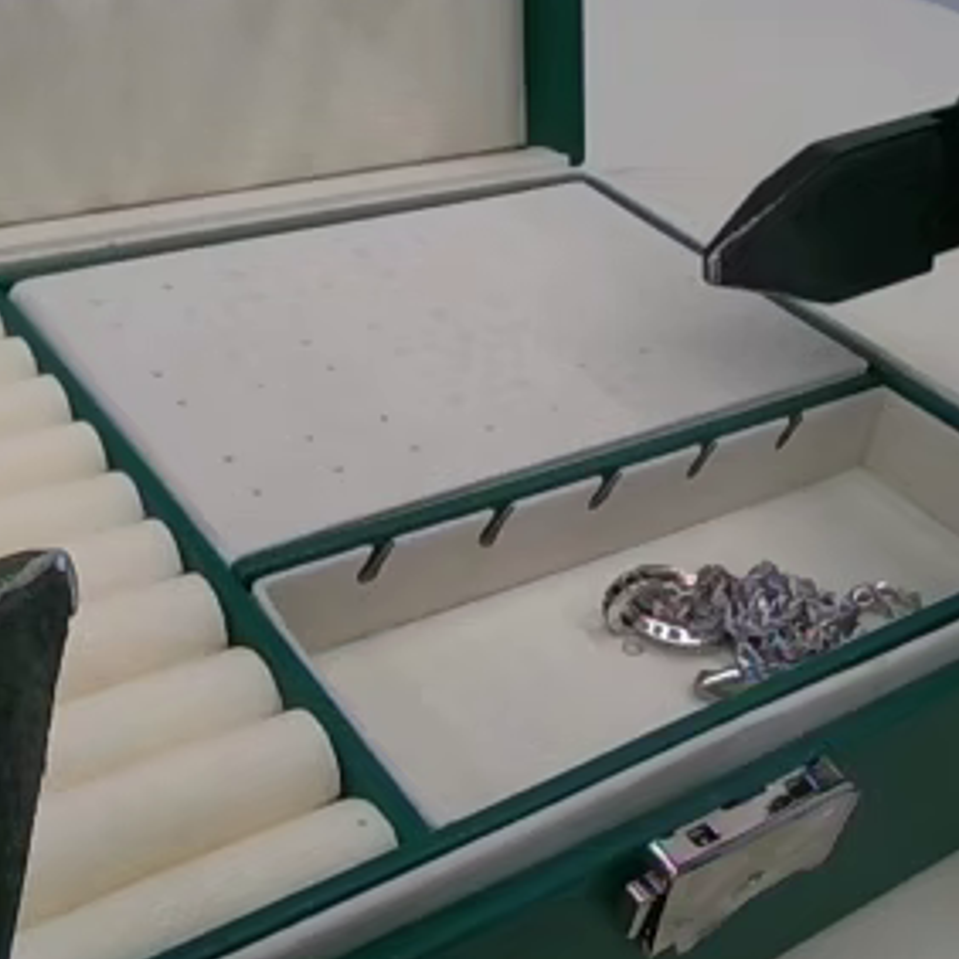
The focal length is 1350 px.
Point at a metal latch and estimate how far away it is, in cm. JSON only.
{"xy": [736, 848], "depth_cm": 16.5}
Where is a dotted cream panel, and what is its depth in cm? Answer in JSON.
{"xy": [423, 348], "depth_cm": 25.6}
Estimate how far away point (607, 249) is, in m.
0.30
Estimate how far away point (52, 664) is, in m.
0.10
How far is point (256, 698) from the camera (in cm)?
17.9
